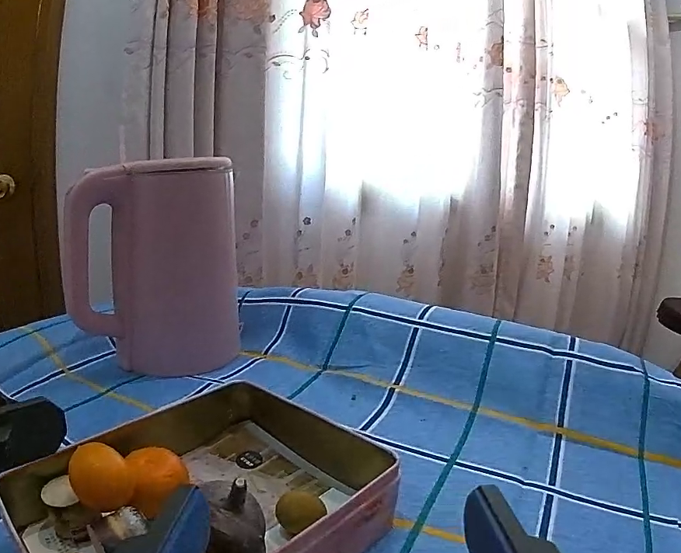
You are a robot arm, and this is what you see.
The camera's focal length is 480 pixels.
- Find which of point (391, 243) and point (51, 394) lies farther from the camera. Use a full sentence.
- Between point (391, 243) and point (51, 394), the greater distance from the camera belongs to point (391, 243).
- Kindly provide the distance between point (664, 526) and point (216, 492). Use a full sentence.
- The direct distance between point (664, 526) and point (216, 492) works out to 297 millimetres.
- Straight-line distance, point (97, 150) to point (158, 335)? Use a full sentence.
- Measured point to point, point (97, 150) and point (158, 335) are 683 millimetres apart.
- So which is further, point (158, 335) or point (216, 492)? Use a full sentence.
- Between point (158, 335) and point (216, 492), the object deeper in the scene is point (158, 335).
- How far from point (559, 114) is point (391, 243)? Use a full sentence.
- The distance separating point (391, 243) and point (559, 114) is roughly 871 millimetres.
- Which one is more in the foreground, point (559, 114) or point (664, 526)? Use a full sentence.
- For point (559, 114) versus point (664, 526), closer to the camera is point (664, 526).
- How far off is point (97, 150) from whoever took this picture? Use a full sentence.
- The depth at point (97, 150) is 923 millimetres.
